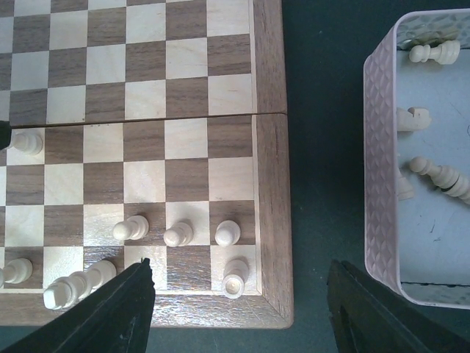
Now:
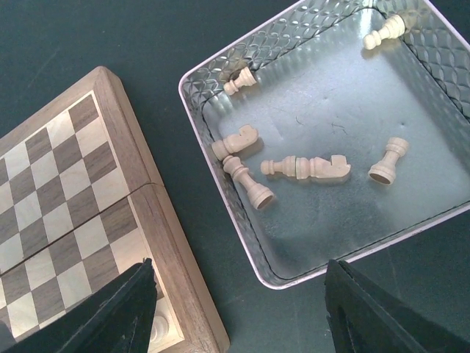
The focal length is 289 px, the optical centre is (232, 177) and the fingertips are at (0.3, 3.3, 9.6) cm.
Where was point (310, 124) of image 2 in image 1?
out of view
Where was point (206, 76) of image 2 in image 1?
[417, 26]
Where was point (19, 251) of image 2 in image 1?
[79, 109]
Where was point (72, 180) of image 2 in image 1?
[182, 57]
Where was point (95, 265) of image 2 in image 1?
[181, 173]
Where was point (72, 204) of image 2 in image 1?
[173, 87]
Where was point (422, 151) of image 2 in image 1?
out of view
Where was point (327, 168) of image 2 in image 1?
out of view
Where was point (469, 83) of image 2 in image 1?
out of view
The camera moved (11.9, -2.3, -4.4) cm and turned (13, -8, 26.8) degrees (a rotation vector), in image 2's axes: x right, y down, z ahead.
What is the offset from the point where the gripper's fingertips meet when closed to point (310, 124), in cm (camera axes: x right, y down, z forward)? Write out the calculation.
Match in image 1: out of view, so can't triangulate
Estimated depth ≈ 23.1 cm
Right of the camera = (x − centre x) × depth ÷ focal length = (310 − 232) × 23.1 ÷ 289 = 6.2 cm
Down from the camera = (y − centre y) × depth ÷ focal length = (124 − 177) × 23.1 ÷ 289 = -4.2 cm
From the fingertips = (right, down, depth) − fingertips = (6.2, -4.2, 23.1) − (0.3, 3.3, 9.6) = (5.9, -7.5, 13.5) cm
Would closing now pinch that exact spot? no
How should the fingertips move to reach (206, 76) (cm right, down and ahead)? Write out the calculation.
Match in image 1: (417, 26)
Lens distortion: small
Without the rotation = (417, 26) rotated by (-13, 8, -26.8) degrees = (378, 21)
Shift in x = 378 − 206 = 172 px
Pixels from centre = 378 − 232 = 146 px
Depth = (focal length × move right − pixels from centre × move ahead) ÷ shift = (289 × 11.9 − 146 × (-4.4)) ÷ 172 = (3439.1 − (-642.4)) ÷ 172 = 4081.5 ÷ 172 = 23.7 cm
Right of the camera = (x − centre x) × depth ÷ focal length = (206 − 232) × 23.7 ÷ 289 = -2.1 cm
Down from the camera = (y − centre y) × depth ÷ focal length = (76 − 177) × 23.7 ÷ 289 = -8.3 cm
From the fingertips = (right, down, depth) − fingertips = (-2.1, -8.3, 23.7) − (0.3, 3.3, 9.6) = (-2.4, -11.6, 14.1) cm
Would closing now pinch that exact spot? no
